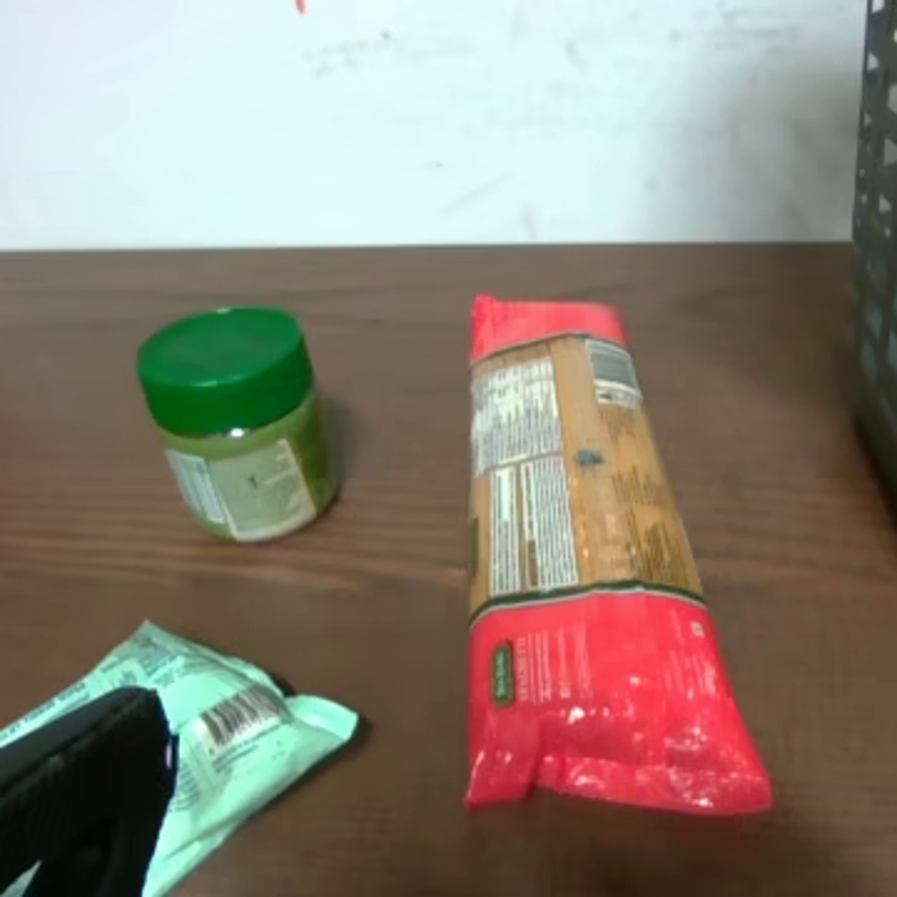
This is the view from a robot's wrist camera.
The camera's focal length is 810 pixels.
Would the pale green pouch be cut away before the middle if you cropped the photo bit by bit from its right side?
no
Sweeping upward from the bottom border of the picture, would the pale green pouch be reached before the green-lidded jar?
yes
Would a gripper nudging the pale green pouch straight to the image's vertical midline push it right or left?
right
